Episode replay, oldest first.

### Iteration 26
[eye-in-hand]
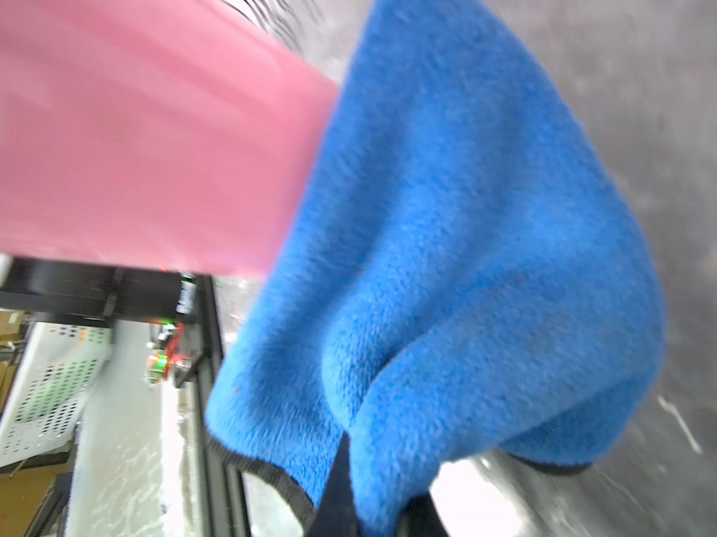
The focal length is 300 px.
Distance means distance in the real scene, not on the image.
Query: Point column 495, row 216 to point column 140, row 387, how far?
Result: About 0.534 m
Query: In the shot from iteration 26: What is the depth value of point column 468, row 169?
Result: About 0.069 m
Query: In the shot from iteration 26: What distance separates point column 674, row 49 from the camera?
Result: About 0.116 m

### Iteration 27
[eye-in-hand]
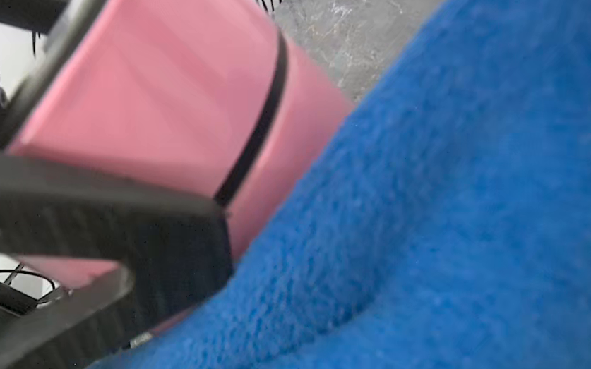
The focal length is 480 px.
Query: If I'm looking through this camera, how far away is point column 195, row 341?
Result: About 0.075 m
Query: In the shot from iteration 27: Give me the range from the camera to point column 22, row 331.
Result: About 0.065 m
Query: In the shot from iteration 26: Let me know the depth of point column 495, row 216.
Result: About 0.071 m
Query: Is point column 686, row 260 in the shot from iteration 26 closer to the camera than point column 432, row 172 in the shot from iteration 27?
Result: No
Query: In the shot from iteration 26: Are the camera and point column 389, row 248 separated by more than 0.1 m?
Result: No
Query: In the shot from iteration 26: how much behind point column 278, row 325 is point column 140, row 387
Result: About 0.354 m
